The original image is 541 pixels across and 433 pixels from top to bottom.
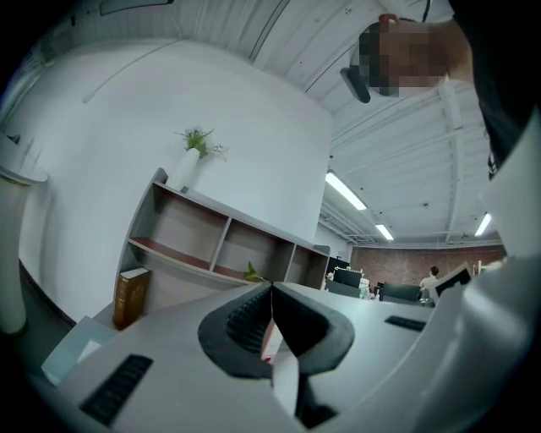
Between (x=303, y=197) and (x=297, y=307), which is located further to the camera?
(x=303, y=197)

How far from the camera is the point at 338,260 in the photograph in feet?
13.098

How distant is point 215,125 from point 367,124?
1716mm

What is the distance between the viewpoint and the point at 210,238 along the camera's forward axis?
20.54 inches

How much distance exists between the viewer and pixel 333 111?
3.801ft

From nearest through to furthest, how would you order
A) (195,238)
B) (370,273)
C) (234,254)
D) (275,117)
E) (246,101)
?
(195,238) → (234,254) → (246,101) → (275,117) → (370,273)

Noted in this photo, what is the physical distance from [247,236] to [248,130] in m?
0.615

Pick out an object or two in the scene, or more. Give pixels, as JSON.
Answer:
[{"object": "blue folder", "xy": [63, 368]}, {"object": "brown book", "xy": [131, 296]}]

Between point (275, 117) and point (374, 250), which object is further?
point (374, 250)

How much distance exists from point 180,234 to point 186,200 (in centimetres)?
16.2

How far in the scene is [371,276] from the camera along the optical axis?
3726 millimetres

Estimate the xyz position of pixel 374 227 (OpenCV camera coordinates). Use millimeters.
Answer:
(3376, 278, 3343)

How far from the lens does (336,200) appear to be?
2.928 meters

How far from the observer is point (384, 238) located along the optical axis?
11.989 ft

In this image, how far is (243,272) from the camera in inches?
21.70

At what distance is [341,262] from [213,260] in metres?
4.821

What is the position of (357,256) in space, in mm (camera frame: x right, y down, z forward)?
(3704, 1574, 4577)

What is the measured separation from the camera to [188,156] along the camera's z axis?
43.2 centimetres
